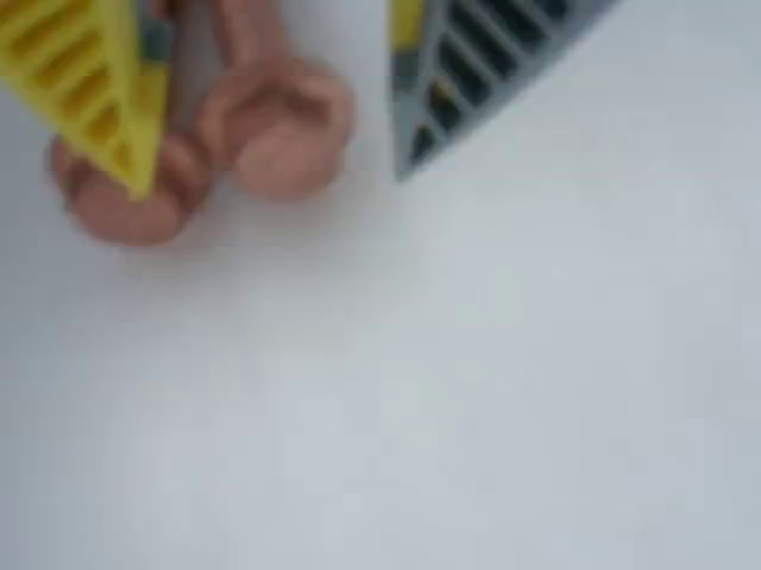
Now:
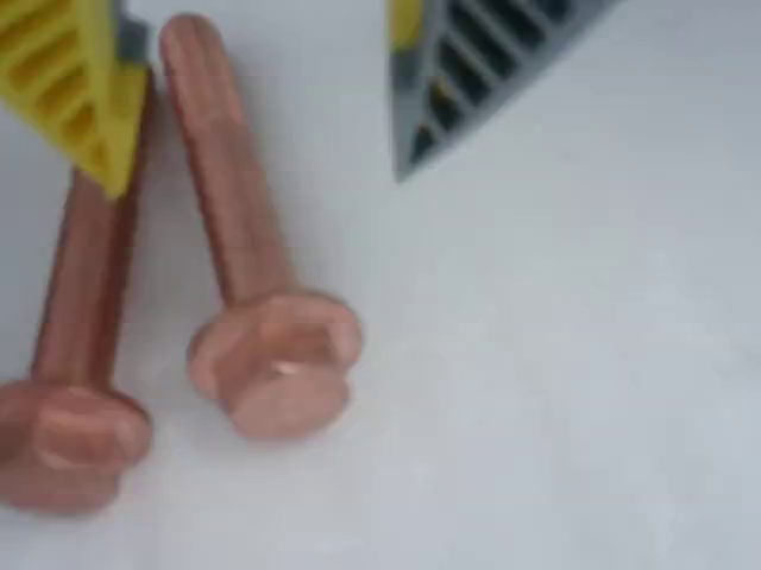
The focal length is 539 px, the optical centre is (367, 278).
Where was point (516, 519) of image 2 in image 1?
out of view
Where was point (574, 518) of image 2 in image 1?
out of view
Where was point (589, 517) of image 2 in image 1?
out of view
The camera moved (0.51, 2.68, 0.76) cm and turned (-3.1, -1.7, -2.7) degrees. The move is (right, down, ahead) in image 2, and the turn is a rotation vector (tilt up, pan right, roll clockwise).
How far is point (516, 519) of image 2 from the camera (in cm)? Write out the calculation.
In image 1: out of view, so can't triangulate
Estimated depth ≈ 19.9 cm
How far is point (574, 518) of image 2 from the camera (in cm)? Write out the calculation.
In image 1: out of view, so can't triangulate
Estimated depth ≈ 19.9 cm
